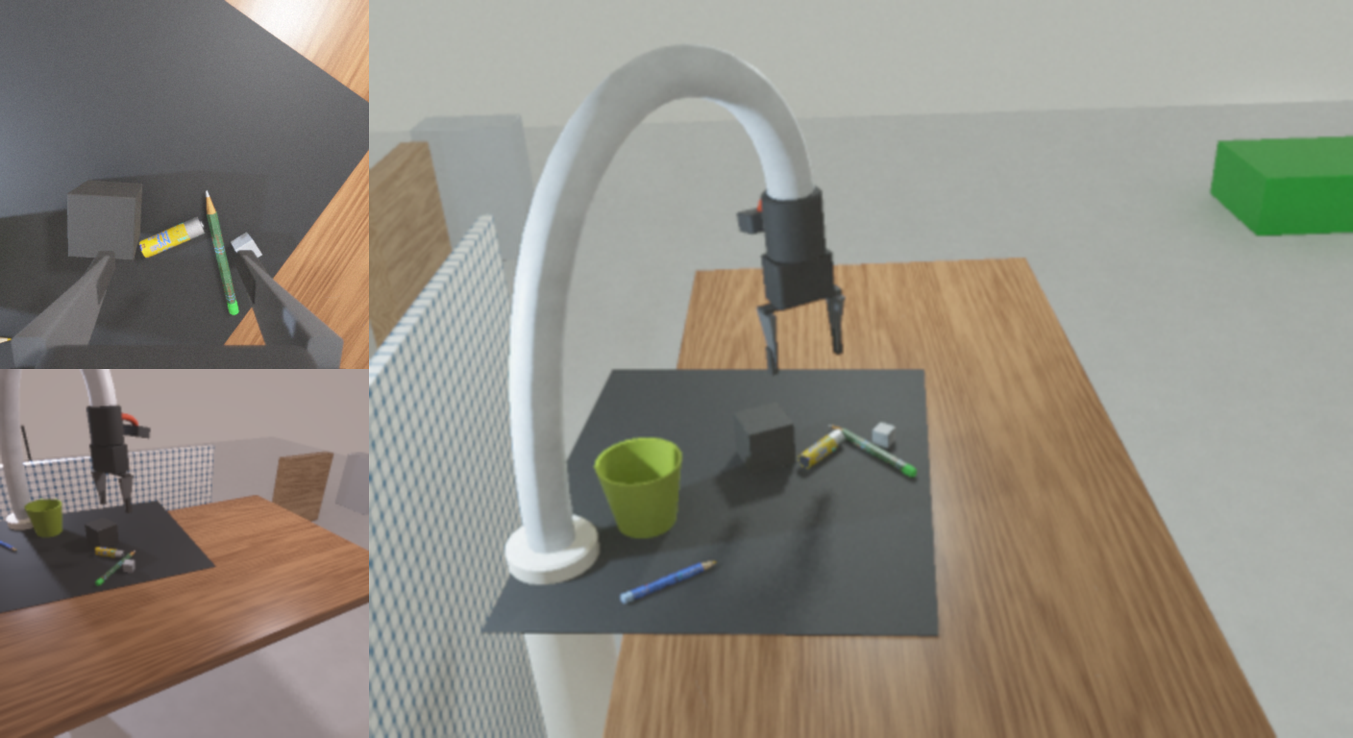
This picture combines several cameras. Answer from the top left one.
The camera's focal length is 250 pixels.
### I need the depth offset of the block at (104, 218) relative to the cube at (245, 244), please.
Roughly -5.3 cm.

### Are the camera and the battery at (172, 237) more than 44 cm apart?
Nope.

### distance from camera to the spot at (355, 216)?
Roughly 27.7 cm.

